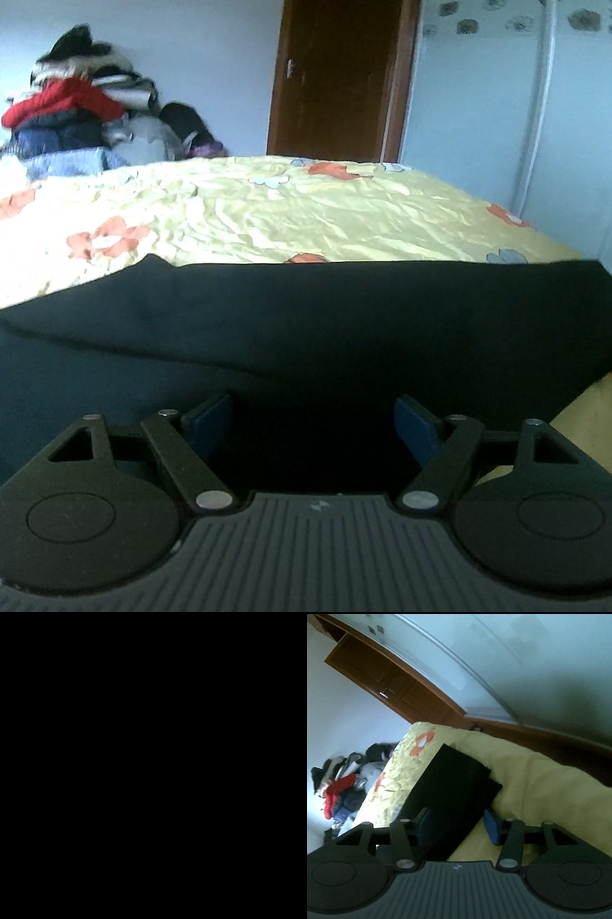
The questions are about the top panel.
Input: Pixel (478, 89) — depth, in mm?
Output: Roughly 877 millimetres.
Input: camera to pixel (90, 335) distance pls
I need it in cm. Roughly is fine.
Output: Roughly 17 centimetres.
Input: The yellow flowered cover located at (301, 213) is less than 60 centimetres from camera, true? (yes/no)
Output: Yes.
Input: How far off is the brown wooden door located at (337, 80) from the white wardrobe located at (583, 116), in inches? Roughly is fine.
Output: Roughly 76 inches.
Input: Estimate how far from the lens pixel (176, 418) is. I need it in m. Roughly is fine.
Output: Roughly 0.10 metres.
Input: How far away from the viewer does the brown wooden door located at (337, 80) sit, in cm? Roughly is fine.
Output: Roughly 205 centimetres.
